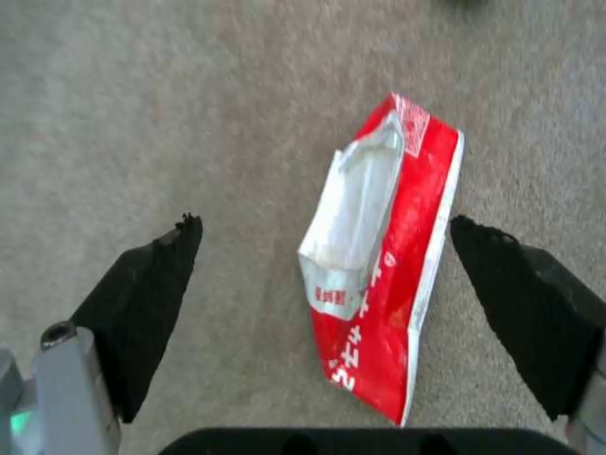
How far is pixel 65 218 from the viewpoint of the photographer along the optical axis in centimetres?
24.6

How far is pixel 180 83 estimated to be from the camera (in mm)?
262

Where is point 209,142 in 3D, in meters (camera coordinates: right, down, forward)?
(-0.077, -0.053, 0.251)

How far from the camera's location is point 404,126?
22.4 centimetres

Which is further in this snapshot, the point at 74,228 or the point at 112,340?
the point at 74,228

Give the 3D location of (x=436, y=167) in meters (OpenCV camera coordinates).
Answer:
(0.097, -0.033, 0.224)

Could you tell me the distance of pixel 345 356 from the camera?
0.203 m

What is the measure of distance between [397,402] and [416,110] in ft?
0.509

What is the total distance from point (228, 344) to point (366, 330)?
0.100m

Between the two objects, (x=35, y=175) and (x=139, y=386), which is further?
(x=35, y=175)

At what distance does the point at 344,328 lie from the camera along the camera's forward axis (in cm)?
20.2

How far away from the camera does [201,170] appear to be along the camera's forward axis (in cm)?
24.8

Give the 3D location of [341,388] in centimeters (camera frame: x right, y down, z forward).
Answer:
(2.7, 8.5, 21.7)

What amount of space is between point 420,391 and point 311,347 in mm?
80

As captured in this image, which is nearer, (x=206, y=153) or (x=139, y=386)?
(x=139, y=386)

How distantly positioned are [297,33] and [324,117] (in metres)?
0.064

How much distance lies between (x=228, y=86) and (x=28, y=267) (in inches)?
7.57

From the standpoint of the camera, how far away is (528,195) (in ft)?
0.766

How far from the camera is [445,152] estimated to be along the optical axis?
0.226 meters

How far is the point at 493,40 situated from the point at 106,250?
34.1cm

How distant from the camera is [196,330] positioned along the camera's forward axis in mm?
227
